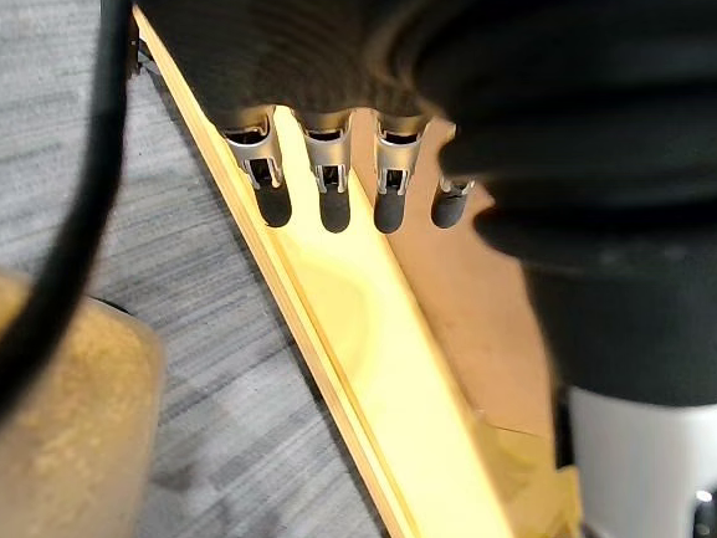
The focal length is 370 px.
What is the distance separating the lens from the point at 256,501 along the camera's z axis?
1.713 ft

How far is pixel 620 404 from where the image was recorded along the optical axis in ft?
0.191

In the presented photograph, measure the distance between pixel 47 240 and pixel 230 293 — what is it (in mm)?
223

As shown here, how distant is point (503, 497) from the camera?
520 millimetres

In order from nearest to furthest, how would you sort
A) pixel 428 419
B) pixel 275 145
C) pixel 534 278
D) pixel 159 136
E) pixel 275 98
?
pixel 534 278
pixel 275 98
pixel 275 145
pixel 428 419
pixel 159 136

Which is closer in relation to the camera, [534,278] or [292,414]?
[534,278]

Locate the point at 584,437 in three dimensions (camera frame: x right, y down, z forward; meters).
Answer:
(0.041, 0.031, 0.066)

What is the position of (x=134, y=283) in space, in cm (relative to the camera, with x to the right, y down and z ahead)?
(-29.5, 2.0, 49.2)

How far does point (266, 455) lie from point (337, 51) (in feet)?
1.906

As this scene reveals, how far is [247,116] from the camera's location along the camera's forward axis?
4.08 inches

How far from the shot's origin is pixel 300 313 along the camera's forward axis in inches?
15.70

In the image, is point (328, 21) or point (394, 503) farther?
point (394, 503)

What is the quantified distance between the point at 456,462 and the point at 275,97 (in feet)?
1.675

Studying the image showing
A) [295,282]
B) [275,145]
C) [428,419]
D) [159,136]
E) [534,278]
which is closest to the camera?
[534,278]

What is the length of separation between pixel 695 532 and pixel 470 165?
7.0 centimetres

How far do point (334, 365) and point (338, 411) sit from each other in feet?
0.194

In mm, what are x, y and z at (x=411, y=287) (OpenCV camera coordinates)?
(70, 24, 487)

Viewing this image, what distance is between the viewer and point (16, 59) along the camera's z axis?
46.9 centimetres

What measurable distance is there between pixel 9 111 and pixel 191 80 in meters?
0.553

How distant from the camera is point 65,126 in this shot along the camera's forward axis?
484mm

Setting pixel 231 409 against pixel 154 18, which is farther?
pixel 231 409

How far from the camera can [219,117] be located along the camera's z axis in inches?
4.10

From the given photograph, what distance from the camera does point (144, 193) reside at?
1.702 ft
